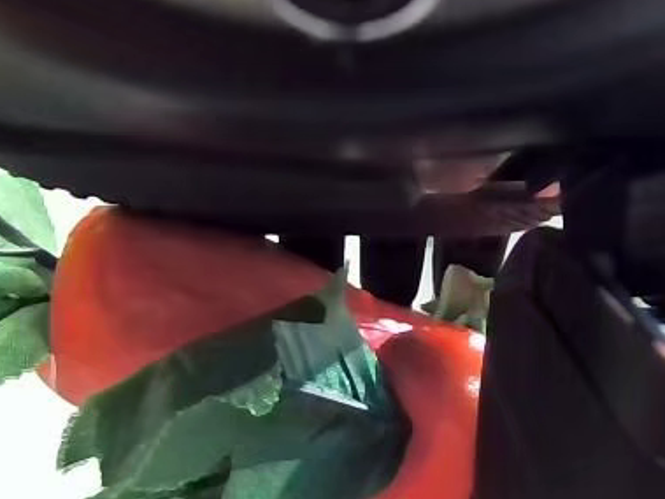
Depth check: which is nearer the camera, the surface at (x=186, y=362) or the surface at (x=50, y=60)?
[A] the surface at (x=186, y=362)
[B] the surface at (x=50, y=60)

[B]

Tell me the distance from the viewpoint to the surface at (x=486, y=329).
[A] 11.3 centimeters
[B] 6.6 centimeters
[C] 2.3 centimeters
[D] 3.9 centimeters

[B]

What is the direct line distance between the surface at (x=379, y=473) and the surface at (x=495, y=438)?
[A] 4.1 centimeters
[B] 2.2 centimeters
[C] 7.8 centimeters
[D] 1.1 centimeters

[B]

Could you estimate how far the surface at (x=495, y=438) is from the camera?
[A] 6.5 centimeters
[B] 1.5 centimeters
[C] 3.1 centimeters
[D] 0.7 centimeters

[A]

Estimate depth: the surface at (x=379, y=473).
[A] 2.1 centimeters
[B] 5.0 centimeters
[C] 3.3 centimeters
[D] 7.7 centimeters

[D]

